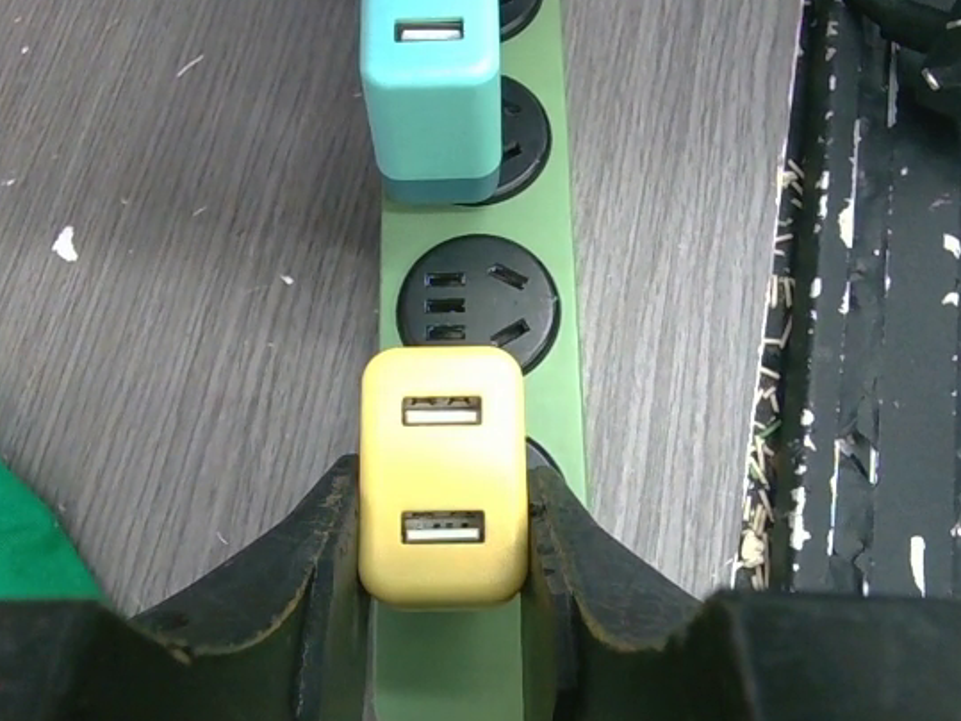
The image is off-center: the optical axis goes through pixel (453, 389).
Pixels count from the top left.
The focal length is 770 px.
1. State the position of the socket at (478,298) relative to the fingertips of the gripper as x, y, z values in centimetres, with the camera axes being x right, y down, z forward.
(0.8, -3.8, 2.2)
